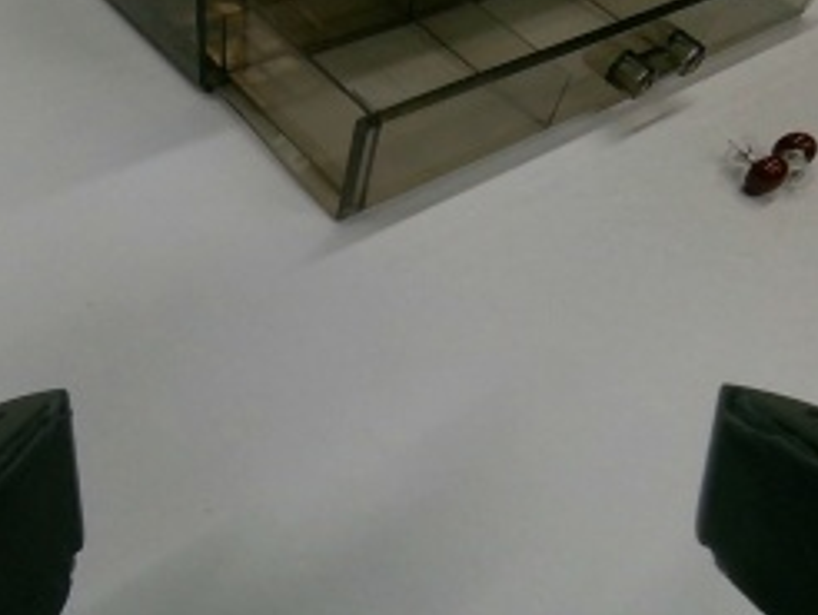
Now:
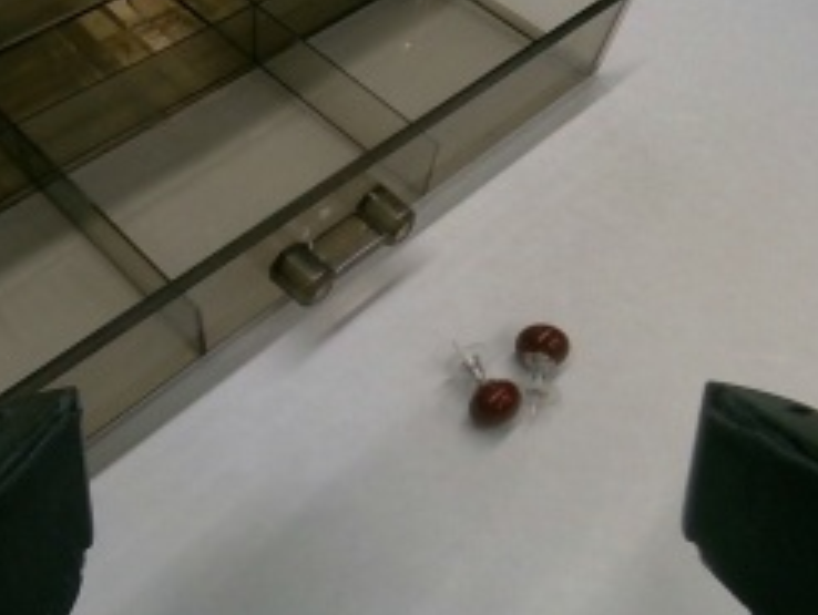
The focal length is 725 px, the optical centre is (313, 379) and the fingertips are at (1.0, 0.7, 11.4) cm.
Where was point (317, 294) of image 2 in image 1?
[641, 89]
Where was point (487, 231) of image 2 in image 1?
[735, 93]
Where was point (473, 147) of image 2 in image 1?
[724, 38]
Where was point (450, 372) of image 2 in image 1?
[724, 163]
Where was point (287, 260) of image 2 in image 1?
[619, 65]
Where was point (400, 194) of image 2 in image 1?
[696, 39]
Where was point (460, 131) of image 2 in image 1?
[717, 24]
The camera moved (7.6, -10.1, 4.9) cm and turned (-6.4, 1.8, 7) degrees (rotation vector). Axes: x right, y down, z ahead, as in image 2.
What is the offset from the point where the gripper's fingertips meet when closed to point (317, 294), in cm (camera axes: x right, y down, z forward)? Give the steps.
In image 1: (641, 89)
Lens distortion: small
Corrected for the turn = (641, 89) rotated by (6.4, -1.8, -7) degrees = (587, -44)
Parallax in y = -44 - 294 = -338 px
Pixels from centre = -44 - 379 = -423 px
Depth = (focal length * move down - pixels from centre * move ahead) / parallax = (725 * (-10.1) - (-423) * 4.9) / (-338) = (-7322.5 - (-2072.7)) / (-338) = -5249.8 / (-338) = 15.5 cm
Right of the camera = (x - centre x) * depth / focal length = (317 - 313) * 15.5 / 725 = 0.1 cm
Down from the camera = (y - centre y) * depth / focal length = (294 - 379) * 15.5 / 725 = -1.8 cm
From the fingertips = (right, down, depth) - fingertips = (0.1, -1.8, 15.5) - (1.0, 0.7, 11.4) = (-0.9, -2.5, 4.1) cm
Between the fingers? no
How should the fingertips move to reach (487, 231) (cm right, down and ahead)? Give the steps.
In image 1: (735, 93)
Lens distortion: small
Corrected for the turn = (735, 93) rotated by (6.4, -1.8, -7) degrees = (684, -50)
Parallax in y = -50 - 231 = -281 px
Pixels from centre = -50 - 379 = -429 px
Depth = (focal length * move down - pixels from centre * move ahead) / parallax = (725 * (-10.1) - (-429) * 4.9) / (-281) = (-7322.5 - (-2102.1)) / (-281) = -5220.4 / (-281) = 18.6 cm
Right of the camera = (x - centre x) * depth / focal length = (487 - 313) * 18.6 / 725 = 4.5 cm
Down from the camera = (y - centre y) * depth / focal length = (231 - 379) * 18.6 / 725 = -3.8 cm
From the fingertips = (right, down, depth) - fingertips = (4.5, -3.8, 18.6) - (1.0, 0.7, 11.4) = (3.5, -4.5, 7.2) cm
Between the fingers? no
